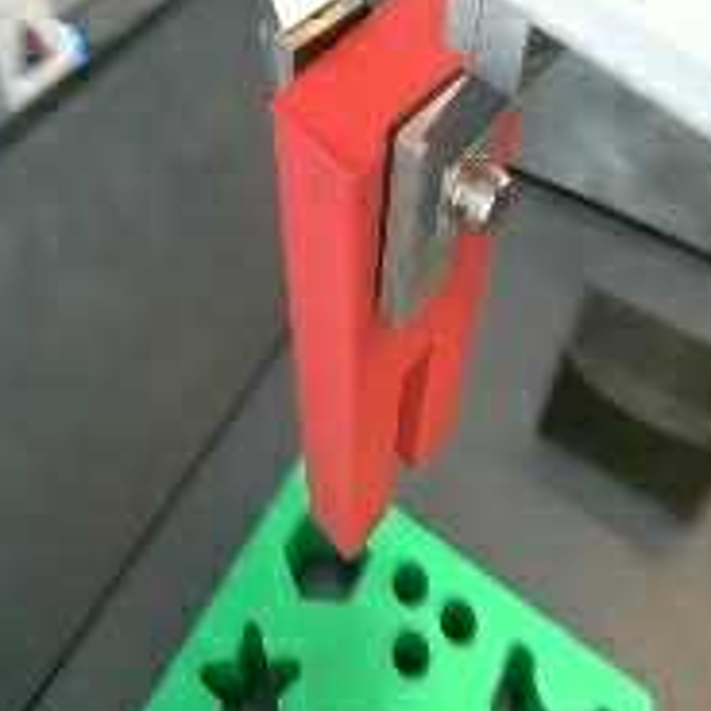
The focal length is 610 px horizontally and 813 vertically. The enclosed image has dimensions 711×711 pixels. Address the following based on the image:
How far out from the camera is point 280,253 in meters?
0.52

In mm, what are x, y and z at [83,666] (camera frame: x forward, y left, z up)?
(381, 177, -152)

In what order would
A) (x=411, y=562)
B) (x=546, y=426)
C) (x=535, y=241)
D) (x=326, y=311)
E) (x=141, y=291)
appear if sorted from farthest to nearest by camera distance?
(x=535, y=241) → (x=546, y=426) → (x=141, y=291) → (x=411, y=562) → (x=326, y=311)

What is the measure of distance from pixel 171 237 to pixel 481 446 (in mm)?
266

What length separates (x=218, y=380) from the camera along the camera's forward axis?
472 millimetres

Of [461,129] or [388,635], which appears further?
[388,635]

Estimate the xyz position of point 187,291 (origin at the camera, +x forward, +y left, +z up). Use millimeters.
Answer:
(460, 129, 37)

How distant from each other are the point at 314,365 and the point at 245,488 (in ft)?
0.98

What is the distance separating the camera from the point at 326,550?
416mm

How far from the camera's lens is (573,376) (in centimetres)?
43.3

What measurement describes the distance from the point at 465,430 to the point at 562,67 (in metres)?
0.32

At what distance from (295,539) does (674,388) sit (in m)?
0.32

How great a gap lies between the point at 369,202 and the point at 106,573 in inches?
14.02

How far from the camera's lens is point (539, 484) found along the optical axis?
1.503 ft

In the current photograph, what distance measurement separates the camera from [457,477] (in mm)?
461

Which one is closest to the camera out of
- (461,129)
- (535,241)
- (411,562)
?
(461,129)

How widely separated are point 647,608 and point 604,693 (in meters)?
0.10

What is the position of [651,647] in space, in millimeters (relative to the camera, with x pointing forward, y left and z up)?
(399, -192, -142)

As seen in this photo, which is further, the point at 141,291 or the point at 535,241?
the point at 535,241

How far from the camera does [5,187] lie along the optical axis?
381 millimetres

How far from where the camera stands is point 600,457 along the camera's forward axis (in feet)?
1.51

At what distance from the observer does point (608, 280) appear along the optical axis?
569 mm

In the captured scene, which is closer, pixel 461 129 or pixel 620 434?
pixel 461 129
